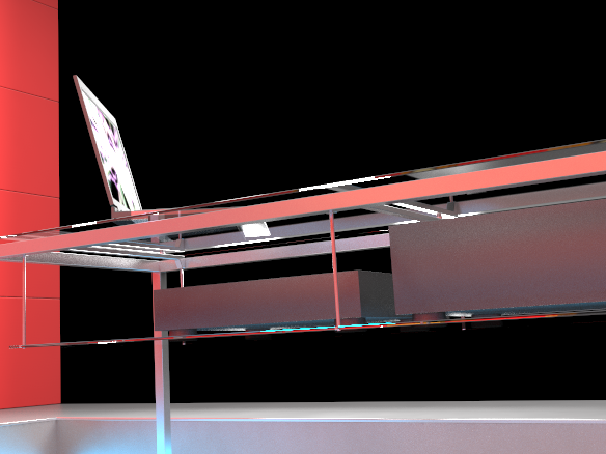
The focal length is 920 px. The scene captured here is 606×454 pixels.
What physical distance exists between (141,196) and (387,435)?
6.60ft

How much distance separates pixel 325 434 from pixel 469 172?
1624 millimetres

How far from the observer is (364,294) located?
1528mm

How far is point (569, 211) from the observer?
53.3 inches

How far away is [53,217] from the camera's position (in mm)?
4466

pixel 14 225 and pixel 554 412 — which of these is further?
pixel 14 225

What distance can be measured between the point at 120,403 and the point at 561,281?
316 centimetres

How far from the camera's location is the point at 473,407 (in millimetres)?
2999

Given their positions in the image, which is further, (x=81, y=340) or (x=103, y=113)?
(x=81, y=340)

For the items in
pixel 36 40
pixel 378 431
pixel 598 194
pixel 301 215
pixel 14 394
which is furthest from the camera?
pixel 36 40

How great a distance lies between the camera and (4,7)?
4.33m

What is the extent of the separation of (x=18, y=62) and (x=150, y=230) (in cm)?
314

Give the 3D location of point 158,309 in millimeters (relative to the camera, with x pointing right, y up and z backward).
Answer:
(-272, -155, -1727)

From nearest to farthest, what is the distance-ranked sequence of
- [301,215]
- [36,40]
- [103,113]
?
[301,215] → [103,113] → [36,40]

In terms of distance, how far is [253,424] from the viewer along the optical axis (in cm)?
287

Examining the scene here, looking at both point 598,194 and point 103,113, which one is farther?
point 103,113

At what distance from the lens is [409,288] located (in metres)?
1.47

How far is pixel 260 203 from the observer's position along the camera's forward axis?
4.92 ft

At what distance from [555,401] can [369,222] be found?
1.63m

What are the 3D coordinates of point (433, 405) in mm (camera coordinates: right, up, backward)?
(431, -596, -3180)

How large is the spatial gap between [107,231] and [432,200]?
56cm

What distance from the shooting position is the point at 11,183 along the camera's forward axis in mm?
4258

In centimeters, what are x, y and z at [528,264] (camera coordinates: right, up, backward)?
(33, -5, -138)
